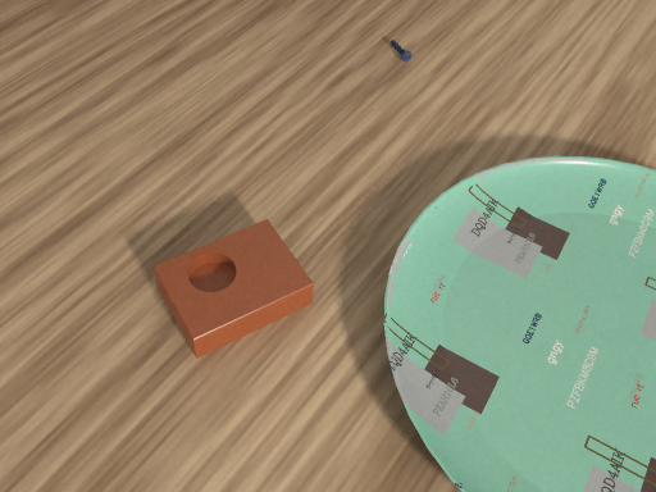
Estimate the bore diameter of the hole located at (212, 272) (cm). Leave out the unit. 2.4
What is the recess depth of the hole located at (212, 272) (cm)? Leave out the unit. 0.8
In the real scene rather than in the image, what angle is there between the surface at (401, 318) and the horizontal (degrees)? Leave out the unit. 25
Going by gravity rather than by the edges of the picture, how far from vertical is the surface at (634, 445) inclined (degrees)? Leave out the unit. 90
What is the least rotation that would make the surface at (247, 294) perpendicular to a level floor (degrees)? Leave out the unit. 90
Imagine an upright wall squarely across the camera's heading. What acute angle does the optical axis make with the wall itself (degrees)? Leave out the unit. 38
